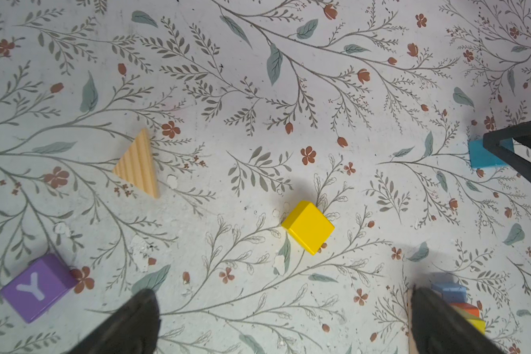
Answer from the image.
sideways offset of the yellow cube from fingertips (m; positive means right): +0.018
